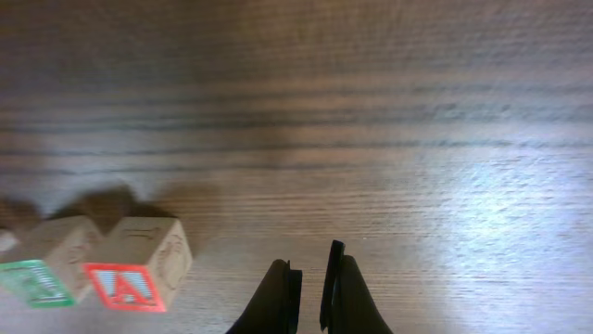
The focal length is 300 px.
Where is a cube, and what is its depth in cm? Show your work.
Pixel: (136, 267)
Edges: (85, 262), (190, 265)
Span in pixels = √((190 − 85)² + (265 − 262)²) = 105 px
Actual span ≈ 4.6 cm
Depth = focal length × actual span / span in pixels = 300 × 4.6 / 105 = 13.1 cm
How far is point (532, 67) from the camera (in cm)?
9.8
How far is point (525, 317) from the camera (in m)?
0.153
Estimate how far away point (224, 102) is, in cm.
11.7
